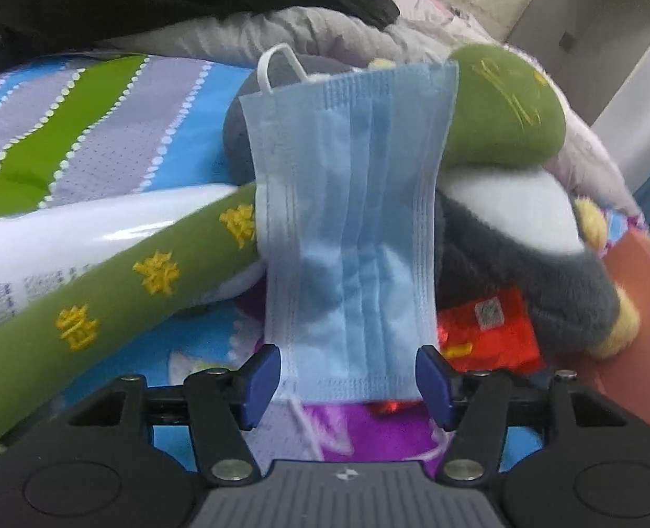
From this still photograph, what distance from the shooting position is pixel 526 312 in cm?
19.8

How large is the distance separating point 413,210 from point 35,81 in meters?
0.331

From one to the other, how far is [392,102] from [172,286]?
105mm

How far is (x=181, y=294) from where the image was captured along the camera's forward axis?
137 mm

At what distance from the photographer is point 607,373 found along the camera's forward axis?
230 mm

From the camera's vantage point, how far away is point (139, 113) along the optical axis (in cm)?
26.9

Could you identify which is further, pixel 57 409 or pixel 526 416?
pixel 57 409

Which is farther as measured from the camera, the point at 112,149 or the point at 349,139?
the point at 112,149

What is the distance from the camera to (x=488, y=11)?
4.677 ft

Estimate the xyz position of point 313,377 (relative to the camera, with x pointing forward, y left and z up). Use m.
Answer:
(0.193, 0.006, -0.057)

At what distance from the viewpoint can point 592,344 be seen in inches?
7.99

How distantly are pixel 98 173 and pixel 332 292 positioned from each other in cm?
16.8

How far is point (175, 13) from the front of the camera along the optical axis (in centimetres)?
30.4

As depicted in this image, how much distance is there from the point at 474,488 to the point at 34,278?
157 millimetres

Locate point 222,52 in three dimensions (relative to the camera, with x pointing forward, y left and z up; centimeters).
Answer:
(34.0, 10.4, 20.9)

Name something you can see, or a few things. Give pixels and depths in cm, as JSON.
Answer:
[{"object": "blue face mask", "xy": [350, 227], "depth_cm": 17.2}, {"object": "green plush stick", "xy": [151, 279], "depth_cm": 12.9}, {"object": "grey penguin plush", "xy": [528, 258], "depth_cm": 20.0}]

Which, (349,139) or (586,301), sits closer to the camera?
(349,139)

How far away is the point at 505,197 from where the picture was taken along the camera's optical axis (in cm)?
21.3
